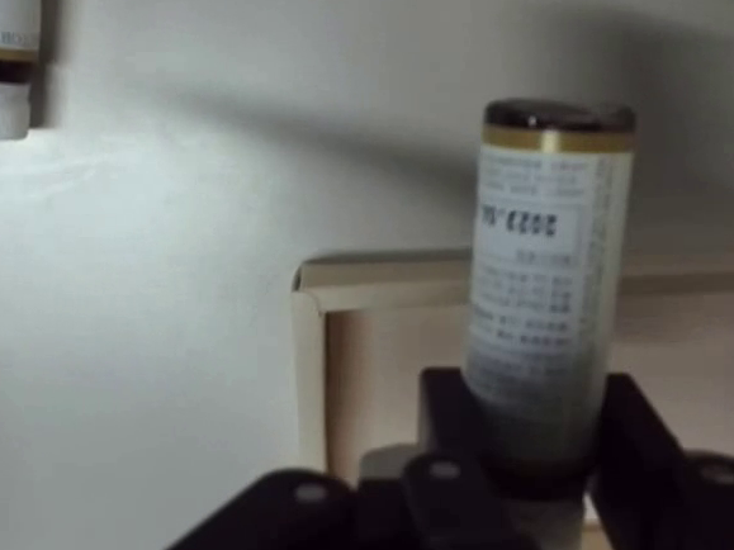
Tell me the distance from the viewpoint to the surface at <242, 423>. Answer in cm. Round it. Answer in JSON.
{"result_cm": 26}
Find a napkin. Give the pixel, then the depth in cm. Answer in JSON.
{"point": null, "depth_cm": null}
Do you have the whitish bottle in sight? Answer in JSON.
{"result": true}
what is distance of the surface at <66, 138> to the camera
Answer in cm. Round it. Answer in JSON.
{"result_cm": 24}
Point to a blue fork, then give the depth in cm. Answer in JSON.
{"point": null, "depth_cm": null}
